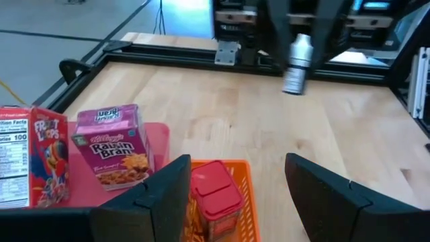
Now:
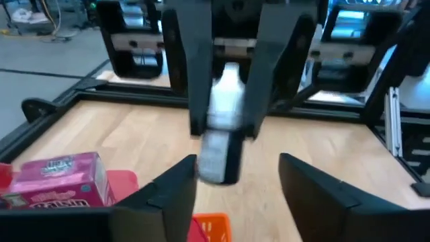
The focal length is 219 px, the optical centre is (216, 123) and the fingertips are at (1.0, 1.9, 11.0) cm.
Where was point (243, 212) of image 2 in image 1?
[261, 162]
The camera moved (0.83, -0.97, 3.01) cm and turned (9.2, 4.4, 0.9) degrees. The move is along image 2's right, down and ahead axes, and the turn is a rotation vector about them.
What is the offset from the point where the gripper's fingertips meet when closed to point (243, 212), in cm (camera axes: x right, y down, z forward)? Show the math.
Same point in image 1: (261, 162)
Lens distortion: small
With the camera's turn undone = (261, 162) rotated by (-9.2, -4.4, -0.9) degrees = (246, 198)
Shift in y = 198 - 212 = -14 px
Pixels from centre = 198 - 123 = 75 px
Depth = (focal length × move down - pixels from centre × move ahead) / shift = (219 × (-0.97) - 75 × 3.01) / (-14) = (-212.43 - 225.75) / (-14) = -438.18 / (-14) = 31.3 cm
Right of the camera ≈ 3.9 cm
Down from the camera ≈ 12.9 cm
Offset = (right, down, depth) - fingertips = (3.9, 12.9, 31.3) - (1.0, 1.9, 11.0) = (2.9, 11.0, 20.3) cm
Would closing now pinch that exact spot? no
